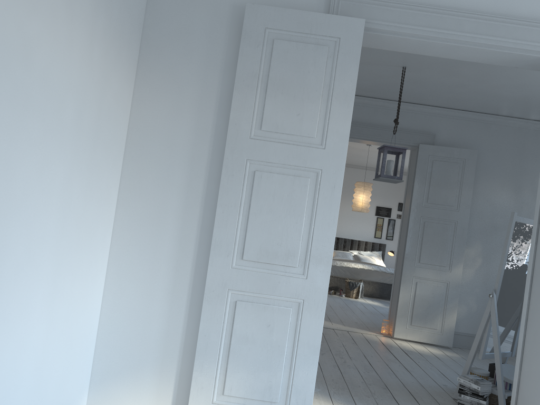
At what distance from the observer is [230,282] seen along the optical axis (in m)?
2.55

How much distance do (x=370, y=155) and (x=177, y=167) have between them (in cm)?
751

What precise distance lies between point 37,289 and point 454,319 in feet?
15.8

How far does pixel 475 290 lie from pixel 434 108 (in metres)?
2.24

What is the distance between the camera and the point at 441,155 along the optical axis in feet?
18.2

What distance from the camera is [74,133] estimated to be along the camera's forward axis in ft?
6.51

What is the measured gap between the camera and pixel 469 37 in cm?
263

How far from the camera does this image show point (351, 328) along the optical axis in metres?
5.73

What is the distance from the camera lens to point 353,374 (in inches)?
154

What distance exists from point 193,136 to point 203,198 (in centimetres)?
35

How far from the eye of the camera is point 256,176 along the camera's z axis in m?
2.56

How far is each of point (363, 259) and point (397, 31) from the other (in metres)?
8.13

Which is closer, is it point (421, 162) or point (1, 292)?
point (1, 292)

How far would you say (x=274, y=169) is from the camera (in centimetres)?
257

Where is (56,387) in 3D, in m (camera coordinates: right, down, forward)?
(-0.99, 0.82, 2.17)

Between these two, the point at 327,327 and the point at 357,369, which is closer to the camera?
the point at 357,369

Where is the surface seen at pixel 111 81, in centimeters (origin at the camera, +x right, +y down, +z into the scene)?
(-78, -64, 231)

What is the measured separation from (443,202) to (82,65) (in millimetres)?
4581

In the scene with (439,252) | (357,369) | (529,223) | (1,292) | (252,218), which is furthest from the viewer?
(439,252)

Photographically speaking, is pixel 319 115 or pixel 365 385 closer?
pixel 319 115

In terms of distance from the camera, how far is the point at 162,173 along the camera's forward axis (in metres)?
2.64

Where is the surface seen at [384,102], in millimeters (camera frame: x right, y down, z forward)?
(1372, -1305, 5594)

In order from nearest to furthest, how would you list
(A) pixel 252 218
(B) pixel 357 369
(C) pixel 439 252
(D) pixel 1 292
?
1. (D) pixel 1 292
2. (A) pixel 252 218
3. (B) pixel 357 369
4. (C) pixel 439 252
